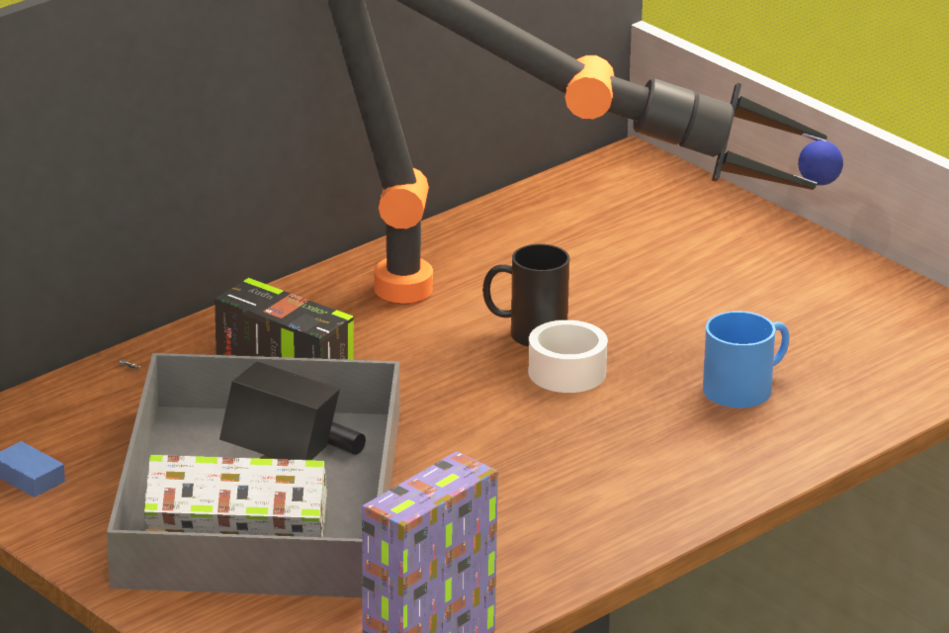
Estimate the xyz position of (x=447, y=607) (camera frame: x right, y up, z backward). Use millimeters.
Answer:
(-29, -314, -3790)

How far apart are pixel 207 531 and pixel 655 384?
0.66 m

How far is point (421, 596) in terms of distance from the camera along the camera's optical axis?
3746 mm

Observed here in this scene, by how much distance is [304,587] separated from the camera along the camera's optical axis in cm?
392.9

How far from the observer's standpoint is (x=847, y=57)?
24.186 ft

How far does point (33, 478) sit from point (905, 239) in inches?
48.47

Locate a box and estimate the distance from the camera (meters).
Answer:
(30, 469), 4.111 meters

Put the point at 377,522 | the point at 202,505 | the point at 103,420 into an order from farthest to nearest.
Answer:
1. the point at 103,420
2. the point at 202,505
3. the point at 377,522

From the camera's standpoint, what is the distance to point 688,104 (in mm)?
4348

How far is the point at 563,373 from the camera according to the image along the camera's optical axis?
4317mm

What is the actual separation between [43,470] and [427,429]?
471 millimetres

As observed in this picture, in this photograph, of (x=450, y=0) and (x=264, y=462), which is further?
(x=450, y=0)

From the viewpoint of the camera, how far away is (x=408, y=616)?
147.25 inches

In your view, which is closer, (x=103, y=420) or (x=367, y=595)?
(x=367, y=595)

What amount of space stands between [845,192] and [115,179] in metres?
0.99

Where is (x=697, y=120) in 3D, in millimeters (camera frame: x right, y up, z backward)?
(276, 243, -4348)

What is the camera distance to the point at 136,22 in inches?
167.45

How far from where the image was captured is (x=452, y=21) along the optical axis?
14.174 feet
